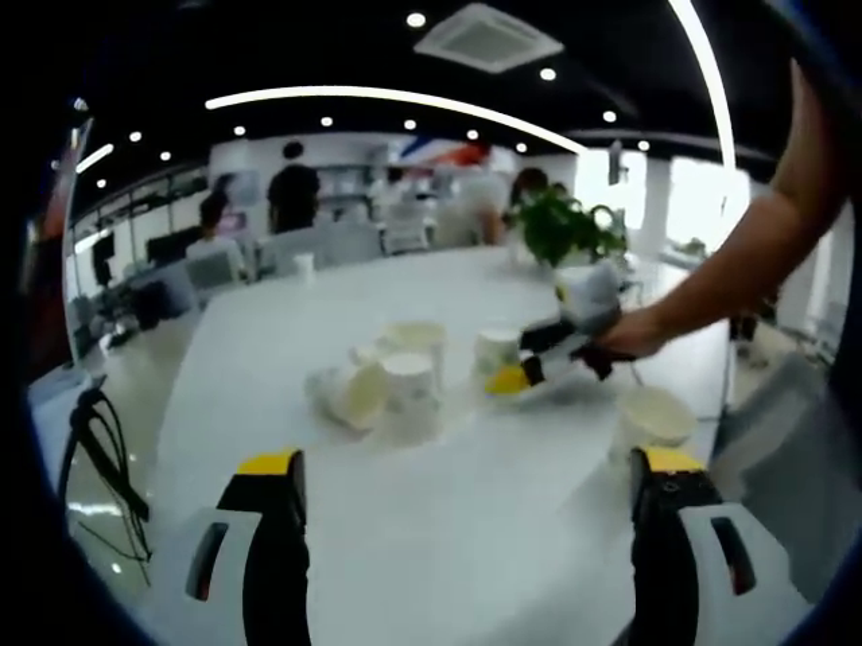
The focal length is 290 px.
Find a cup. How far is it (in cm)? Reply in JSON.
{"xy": [408, 423], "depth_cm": 27.1}
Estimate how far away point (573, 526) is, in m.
0.184
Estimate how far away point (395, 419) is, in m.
0.268
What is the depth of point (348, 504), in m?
0.207
